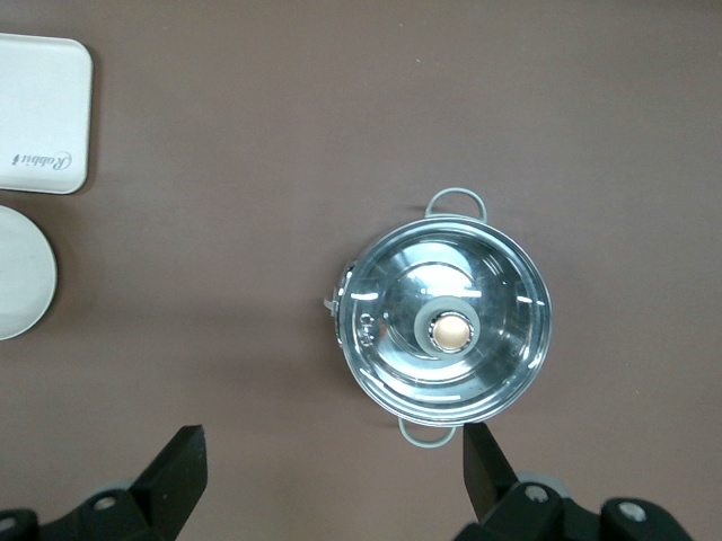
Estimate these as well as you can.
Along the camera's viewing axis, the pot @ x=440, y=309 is 46 cm out.
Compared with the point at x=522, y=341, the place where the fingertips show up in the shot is lower.
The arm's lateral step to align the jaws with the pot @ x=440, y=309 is 9 cm to the right.
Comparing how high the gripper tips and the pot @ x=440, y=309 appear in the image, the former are lower.
